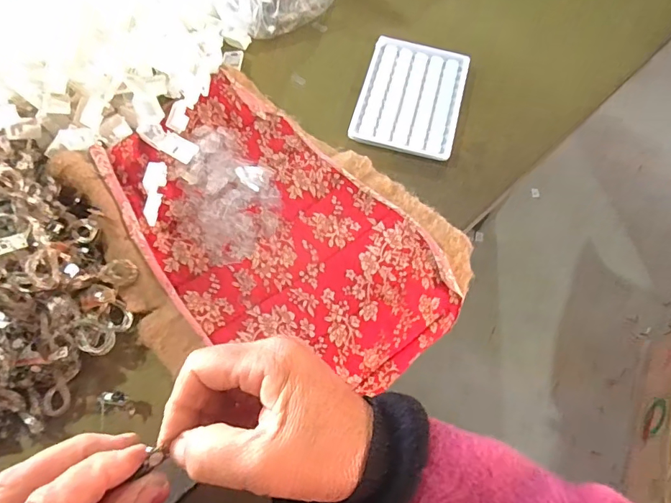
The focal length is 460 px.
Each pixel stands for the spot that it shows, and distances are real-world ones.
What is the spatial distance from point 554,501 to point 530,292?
36.63 inches

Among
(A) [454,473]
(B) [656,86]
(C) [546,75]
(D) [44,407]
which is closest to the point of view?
(A) [454,473]

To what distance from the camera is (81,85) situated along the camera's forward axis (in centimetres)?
39.2

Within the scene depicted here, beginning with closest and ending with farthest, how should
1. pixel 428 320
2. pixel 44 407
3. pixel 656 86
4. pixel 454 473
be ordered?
1. pixel 454 473
2. pixel 44 407
3. pixel 428 320
4. pixel 656 86

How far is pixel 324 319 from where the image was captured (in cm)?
35.4

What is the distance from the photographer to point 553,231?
121.3cm

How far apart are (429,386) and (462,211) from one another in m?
0.716

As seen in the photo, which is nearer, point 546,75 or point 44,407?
point 44,407

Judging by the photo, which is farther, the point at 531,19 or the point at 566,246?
the point at 566,246

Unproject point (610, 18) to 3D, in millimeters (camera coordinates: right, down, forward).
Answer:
(309, -262, 519)

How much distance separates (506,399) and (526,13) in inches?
31.30

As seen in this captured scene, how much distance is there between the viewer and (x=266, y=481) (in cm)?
21.1

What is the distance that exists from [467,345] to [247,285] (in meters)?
0.818

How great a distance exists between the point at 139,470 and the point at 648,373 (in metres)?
1.157

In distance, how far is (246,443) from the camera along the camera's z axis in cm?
21.5

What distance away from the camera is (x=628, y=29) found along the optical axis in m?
0.512

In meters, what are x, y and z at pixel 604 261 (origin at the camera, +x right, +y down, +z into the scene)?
(0.679, 0.026, 1.167)

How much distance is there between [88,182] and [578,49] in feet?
1.636

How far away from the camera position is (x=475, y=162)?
16.90 inches

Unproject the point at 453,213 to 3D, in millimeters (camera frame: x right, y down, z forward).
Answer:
(101, -33, 398)

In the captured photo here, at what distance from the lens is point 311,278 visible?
370mm

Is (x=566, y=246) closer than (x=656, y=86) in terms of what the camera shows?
Yes

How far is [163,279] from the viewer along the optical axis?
14.05 inches
